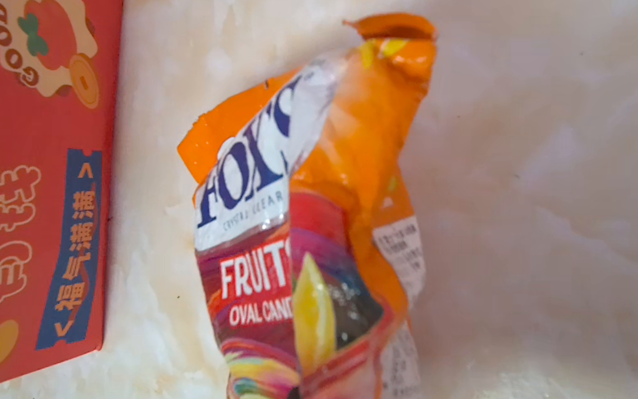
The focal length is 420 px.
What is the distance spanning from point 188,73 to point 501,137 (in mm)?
158

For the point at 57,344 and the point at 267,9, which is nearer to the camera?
the point at 267,9

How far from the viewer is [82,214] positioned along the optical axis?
225mm

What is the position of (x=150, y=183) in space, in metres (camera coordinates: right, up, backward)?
(-0.093, 0.009, -0.234)

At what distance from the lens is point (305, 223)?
74 mm

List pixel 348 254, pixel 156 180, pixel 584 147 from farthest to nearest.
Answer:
pixel 156 180, pixel 584 147, pixel 348 254

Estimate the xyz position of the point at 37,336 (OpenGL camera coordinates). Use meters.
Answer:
(-0.143, -0.065, -0.221)

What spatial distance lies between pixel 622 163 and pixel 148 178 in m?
0.22

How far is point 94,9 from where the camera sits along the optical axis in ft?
0.73

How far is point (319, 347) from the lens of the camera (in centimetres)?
6.8

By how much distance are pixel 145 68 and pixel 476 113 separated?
0.598ft

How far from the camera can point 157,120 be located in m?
0.23

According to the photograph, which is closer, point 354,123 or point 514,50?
point 354,123

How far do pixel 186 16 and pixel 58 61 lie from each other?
0.214 ft

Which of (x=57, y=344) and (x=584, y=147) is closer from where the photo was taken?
(x=584, y=147)

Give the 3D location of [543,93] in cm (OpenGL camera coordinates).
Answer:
(7.4, 3.3, -13.5)

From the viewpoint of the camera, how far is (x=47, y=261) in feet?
0.69

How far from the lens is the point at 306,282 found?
71 mm

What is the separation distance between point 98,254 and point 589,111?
24.2cm

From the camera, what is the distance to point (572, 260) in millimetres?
133

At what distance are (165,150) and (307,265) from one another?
0.18 meters

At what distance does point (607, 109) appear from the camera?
0.13m

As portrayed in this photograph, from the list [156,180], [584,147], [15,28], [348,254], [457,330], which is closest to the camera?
[348,254]
